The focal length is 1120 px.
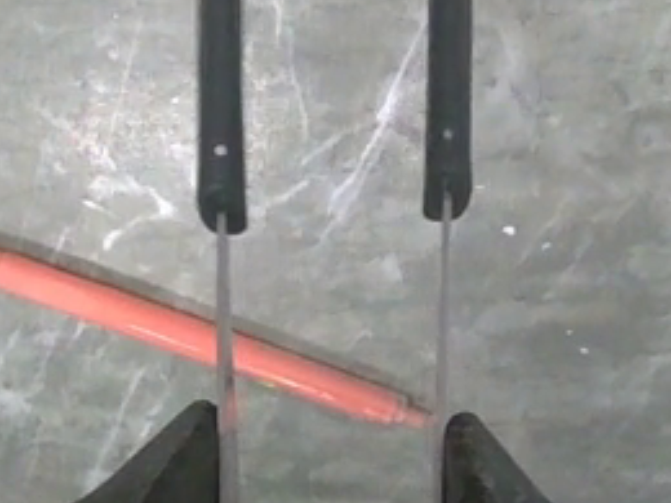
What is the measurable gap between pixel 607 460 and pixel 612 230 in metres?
0.078

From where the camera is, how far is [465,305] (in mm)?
315

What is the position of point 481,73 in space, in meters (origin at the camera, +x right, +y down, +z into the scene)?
(0.037, -0.045, 0.284)

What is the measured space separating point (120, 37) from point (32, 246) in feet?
0.222

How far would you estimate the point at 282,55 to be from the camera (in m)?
0.286

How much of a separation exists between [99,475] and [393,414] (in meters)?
0.098

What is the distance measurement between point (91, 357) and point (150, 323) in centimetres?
2.8

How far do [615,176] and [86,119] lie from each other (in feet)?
0.461

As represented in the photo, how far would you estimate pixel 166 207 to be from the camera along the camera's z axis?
308 mm

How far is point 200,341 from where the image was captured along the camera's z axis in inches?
12.56

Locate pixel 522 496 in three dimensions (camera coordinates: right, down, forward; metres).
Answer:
(0.018, 0.024, 0.106)

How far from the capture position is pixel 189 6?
282 mm

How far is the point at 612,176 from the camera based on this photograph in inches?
11.56

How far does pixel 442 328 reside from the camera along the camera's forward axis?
1.025 ft

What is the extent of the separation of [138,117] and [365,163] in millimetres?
61

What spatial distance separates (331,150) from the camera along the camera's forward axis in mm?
297

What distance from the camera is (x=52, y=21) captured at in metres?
0.287

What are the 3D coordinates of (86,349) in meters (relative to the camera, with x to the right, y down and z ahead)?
(-0.073, 0.029, 0.332)
